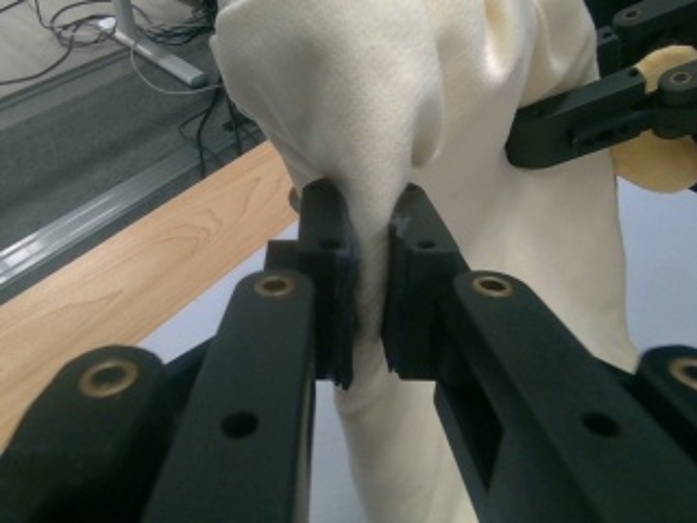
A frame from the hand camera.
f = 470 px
<question>Determine whether the spot at pixel (62, 227) is positioned at a distance of less than 52cm from the camera.</question>
<answer>No.</answer>
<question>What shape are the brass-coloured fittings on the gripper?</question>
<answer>Round, like rings</answer>
<question>what depth is the cream cloth at (375, 131) at</question>
<answer>The cream cloth at (375, 131) sits about 9.6cm away.</answer>
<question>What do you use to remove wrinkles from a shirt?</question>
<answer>An iron</answer>
<question>Next, the distance between the spot at pixel (5, 232) and the cream cloth at (375, 131).</question>
<answer>Somewhere around 124.2cm.</answer>
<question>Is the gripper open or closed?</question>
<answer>Closed on the fabric</answer>
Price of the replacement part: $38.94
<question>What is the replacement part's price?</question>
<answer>$38.94</answer>
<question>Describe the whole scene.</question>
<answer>A black gripper pinches a piece of cream fabric that hangs in folds in front of the camera. Another black gripper is at the right, also at the fabric. Behind are a pale bluish surface, a light wooden edge, and a grey floor area with loose cables.</answer>
